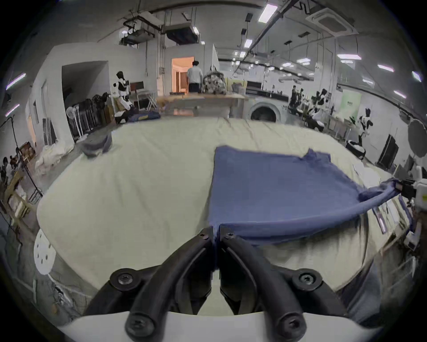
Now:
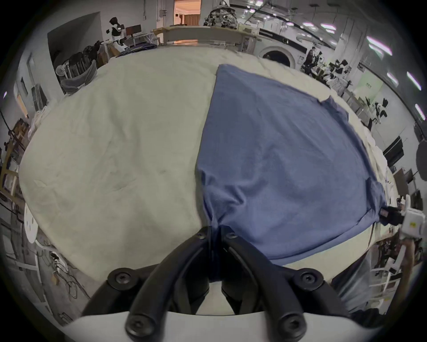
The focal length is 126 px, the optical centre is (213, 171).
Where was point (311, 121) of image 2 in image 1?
[291, 186]
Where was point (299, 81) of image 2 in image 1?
[283, 141]
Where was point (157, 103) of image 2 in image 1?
[175, 195]
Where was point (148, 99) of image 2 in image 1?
[167, 191]
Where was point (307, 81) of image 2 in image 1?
[291, 137]
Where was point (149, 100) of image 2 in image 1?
[168, 192]
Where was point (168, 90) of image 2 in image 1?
[181, 183]
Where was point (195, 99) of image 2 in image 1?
[201, 191]
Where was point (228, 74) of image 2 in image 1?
[223, 157]
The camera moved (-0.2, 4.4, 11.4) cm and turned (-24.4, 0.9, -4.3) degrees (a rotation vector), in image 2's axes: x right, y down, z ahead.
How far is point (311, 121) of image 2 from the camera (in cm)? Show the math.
Match in image 1: (291, 186)
Lens distortion: too large to triangulate
Depth by eye ≈ 25.8 cm
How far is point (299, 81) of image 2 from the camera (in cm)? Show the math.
Match in image 1: (283, 141)
Lens distortion: too large to triangulate
Depth by eye ≈ 43.4 cm
